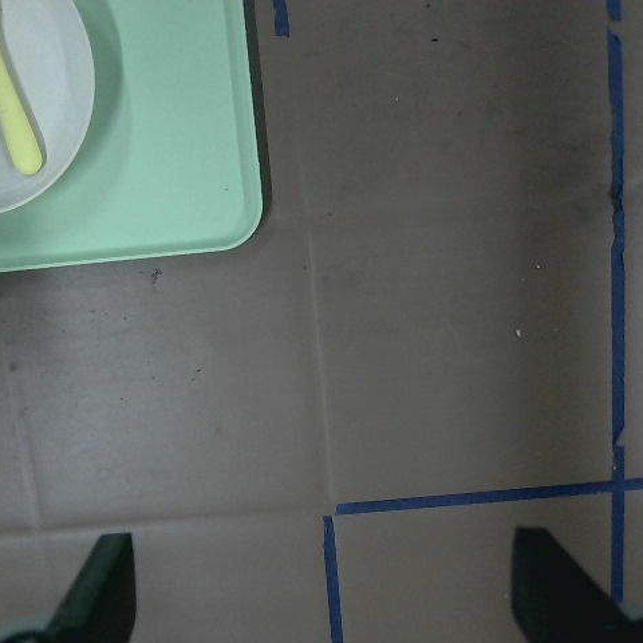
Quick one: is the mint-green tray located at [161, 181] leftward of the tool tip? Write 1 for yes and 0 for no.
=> 1
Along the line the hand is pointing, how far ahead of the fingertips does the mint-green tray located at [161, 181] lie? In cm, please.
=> Around 32.0 cm to go.
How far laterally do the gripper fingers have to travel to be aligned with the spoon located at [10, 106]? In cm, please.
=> I'd say 20.5 cm to the left.
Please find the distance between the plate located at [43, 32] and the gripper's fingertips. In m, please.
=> About 0.431 m straight-line.
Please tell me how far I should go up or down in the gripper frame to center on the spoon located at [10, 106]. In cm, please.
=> The up/down move of the end effector in its own frame that lines it up with the spoon located at [10, 106] is 18.4 cm up.
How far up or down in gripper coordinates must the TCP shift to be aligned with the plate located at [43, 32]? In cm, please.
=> The up/down move of the end effector in its own frame that lines it up with the plate located at [43, 32] is 23.6 cm up.
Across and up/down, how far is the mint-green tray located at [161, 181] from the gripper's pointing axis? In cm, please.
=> It's 9.9 cm to the left and 13.2 cm up.
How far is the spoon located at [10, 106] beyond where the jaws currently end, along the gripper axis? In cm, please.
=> Roughly 30.8 cm ahead of the tips.
